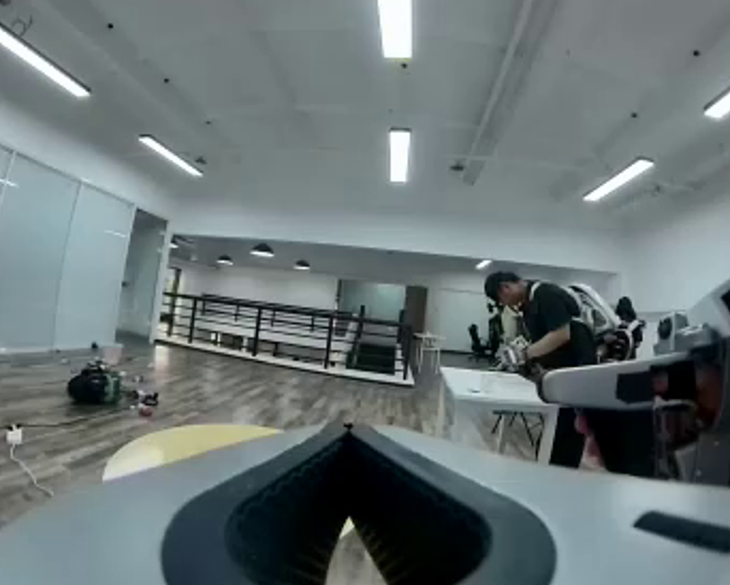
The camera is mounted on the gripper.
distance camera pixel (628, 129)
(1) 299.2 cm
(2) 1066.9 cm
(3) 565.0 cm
1

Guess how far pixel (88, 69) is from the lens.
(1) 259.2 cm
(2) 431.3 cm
1

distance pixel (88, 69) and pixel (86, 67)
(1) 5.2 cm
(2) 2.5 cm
1

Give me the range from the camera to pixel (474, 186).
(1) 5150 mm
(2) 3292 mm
1

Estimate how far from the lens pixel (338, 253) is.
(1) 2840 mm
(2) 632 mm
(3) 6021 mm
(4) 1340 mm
3

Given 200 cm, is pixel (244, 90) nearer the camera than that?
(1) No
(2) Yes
1

